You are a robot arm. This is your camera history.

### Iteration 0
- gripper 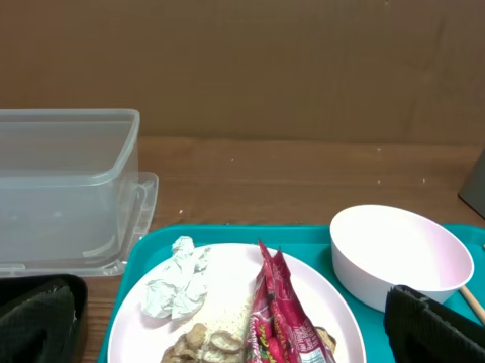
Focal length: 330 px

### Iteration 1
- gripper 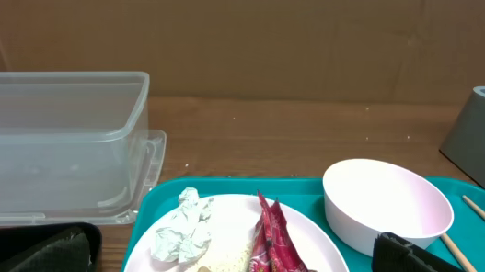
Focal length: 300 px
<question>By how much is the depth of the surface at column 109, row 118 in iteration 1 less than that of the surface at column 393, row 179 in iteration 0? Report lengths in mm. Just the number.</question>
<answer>70</answer>
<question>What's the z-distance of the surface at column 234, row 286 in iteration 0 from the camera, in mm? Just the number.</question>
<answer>298</answer>
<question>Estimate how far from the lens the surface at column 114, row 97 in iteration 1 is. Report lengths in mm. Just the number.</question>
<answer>418</answer>
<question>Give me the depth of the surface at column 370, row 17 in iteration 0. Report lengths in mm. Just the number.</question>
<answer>522</answer>
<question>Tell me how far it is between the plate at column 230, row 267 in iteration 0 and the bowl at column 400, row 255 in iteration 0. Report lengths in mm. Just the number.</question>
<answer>178</answer>
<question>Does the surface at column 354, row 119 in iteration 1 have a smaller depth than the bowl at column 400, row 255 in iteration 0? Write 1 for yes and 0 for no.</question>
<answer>0</answer>
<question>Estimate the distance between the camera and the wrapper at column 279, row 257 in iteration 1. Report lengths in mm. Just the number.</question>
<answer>242</answer>
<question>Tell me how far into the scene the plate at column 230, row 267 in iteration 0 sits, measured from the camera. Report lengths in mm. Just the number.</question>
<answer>316</answer>
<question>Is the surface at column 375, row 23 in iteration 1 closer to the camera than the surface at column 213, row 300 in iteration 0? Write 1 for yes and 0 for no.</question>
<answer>0</answer>
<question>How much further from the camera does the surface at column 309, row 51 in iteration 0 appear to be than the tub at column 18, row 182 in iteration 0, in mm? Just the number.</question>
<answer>282</answer>
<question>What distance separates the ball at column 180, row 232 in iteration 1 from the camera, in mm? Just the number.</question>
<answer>265</answer>
